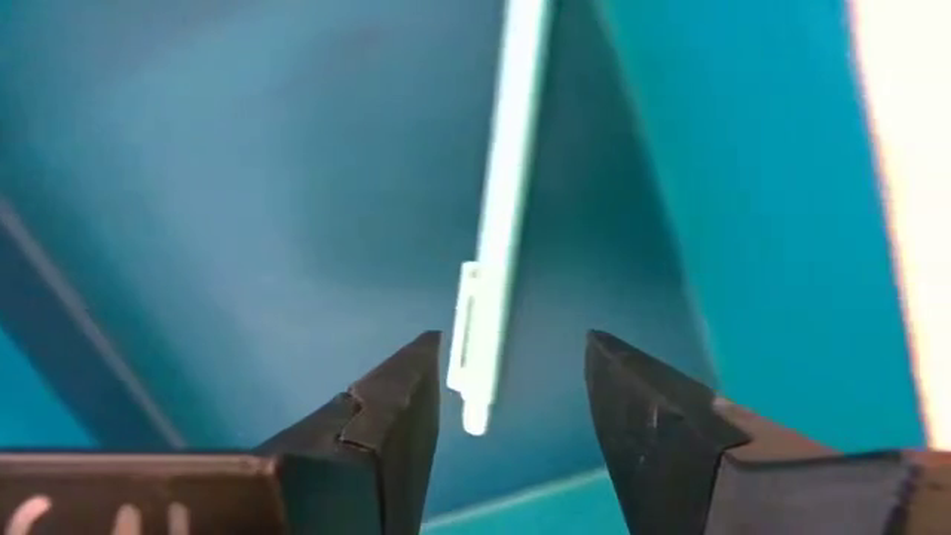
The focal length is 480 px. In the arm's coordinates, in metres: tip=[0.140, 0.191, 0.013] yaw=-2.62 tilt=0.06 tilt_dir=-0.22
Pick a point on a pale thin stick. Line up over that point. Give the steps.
Pale thin stick: pixel (498, 223)
Where the gripper would land: (519, 309)
Gap right in the picture ≈ -0.006 m
Gap up in the picture ≈ 0.025 m
Picture right, in the arm's axes = (cos(yaw), sin(yaw)) = (cos(-2.62), sin(-2.62)) = (-0.867, -0.498)
Picture up, in the arm's axes = (-sin(yaw), cos(yaw)) = (0.498, -0.867)
Move = gap right × picture right + gap up × picture up = -0.006 × (-0.867, -0.498) + 0.025 × (0.498, -0.867) = (0.018, -0.019) m
New position = tip + move = (0.140, 0.191) + (0.018, -0.019) = (0.158, 0.172) m
Length of the move = √(0.018² + (-0.019)²) = 0.026 m
Lined up already (within 0.02 m)? 0.026 ≥ 0.02, so no
